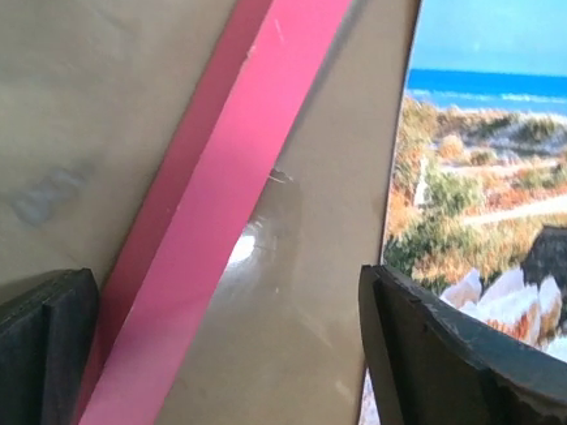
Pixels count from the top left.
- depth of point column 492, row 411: 8 centimetres
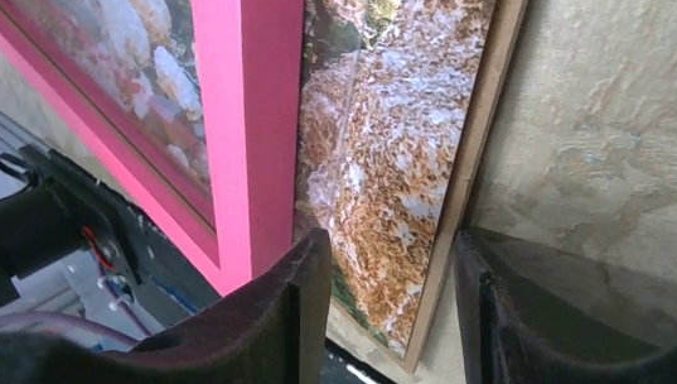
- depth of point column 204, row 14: 14 centimetres
